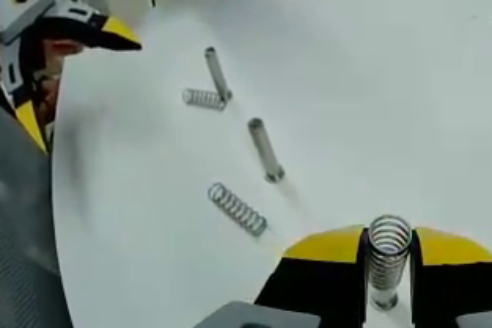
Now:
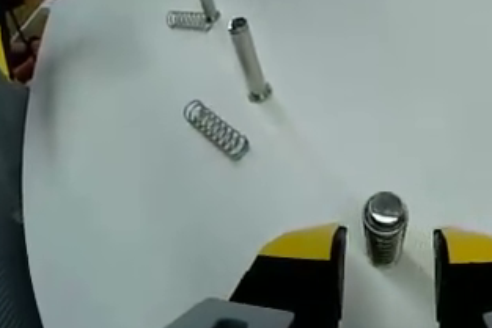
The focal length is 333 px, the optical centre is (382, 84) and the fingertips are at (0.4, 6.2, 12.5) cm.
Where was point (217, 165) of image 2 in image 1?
[239, 240]
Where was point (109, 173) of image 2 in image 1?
[141, 241]
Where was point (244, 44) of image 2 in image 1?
[260, 136]
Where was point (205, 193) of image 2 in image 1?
[231, 263]
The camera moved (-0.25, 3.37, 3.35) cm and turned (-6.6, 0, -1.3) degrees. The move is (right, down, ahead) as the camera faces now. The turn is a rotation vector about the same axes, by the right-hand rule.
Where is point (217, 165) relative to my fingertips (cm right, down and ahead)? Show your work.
Match in image 1: (239, 240)
Lens distortion: too large to triangulate
Depth by eye ≈ 17.4 cm
Right of the camera ≈ -9.7 cm
Down from the camera ≈ 4.7 cm
Offset = (right, down, depth) - fingertips = (-9.7, 4.7, 17.4) - (0.4, 6.2, 12.5) = (-10.1, -1.5, 4.9) cm
Between the fingers? no
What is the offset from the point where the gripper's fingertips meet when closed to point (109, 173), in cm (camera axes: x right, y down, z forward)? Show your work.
Match in image 1: (141, 241)
Lens distortion: too large to triangulate
Depth by eye ≈ 16.0 cm
Right of the camera ≈ -18.2 cm
Down from the camera ≈ 5.9 cm
Offset = (right, down, depth) - fingertips = (-18.2, 5.9, 16.0) - (0.4, 6.2, 12.5) = (-18.6, -0.3, 3.5) cm
Between the fingers? no
